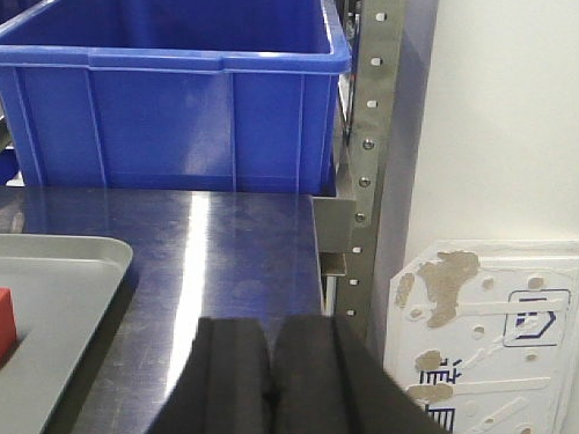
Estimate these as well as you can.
Which is further into the scene, the perforated upright post at pixel (375, 116) or the tray at pixel (51, 266)?
perforated upright post
Estimate depth: pixel (456, 288). Answer in cm. Number only.
85.7
What's the depth to the worn panel at pixel (491, 336) in cm? Number only.
89.3
Out of pixel (489, 210) and pixel (290, 83), which one is the farther away?
pixel (489, 210)
